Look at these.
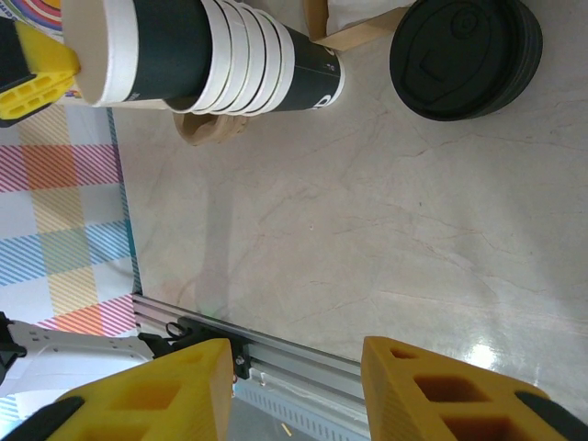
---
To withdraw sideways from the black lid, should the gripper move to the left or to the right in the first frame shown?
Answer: Left.
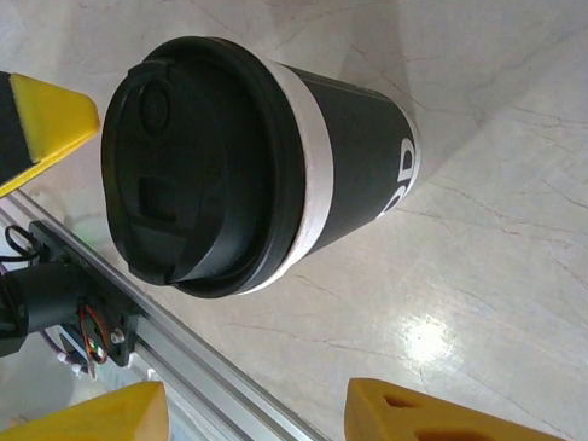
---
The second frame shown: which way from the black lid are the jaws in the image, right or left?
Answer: Right.
